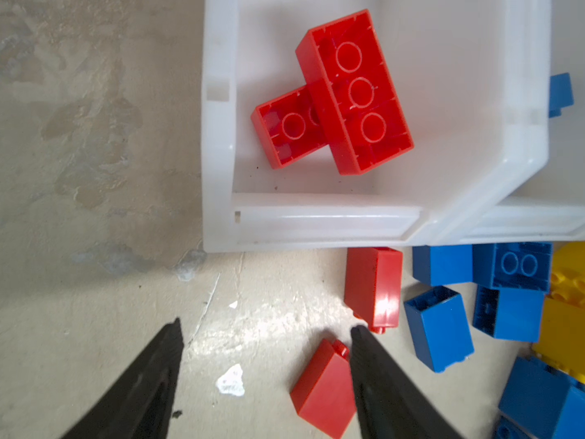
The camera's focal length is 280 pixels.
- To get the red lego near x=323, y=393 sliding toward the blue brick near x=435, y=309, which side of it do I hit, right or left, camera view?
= left
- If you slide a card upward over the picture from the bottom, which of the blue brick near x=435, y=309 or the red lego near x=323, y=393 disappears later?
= the blue brick
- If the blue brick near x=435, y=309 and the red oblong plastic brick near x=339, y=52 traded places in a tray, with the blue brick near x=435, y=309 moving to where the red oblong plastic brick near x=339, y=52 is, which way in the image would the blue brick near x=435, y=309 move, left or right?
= left
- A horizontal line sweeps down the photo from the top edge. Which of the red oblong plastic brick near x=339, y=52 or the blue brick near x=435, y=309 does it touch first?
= the red oblong plastic brick
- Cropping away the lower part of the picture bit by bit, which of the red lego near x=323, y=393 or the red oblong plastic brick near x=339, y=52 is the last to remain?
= the red oblong plastic brick
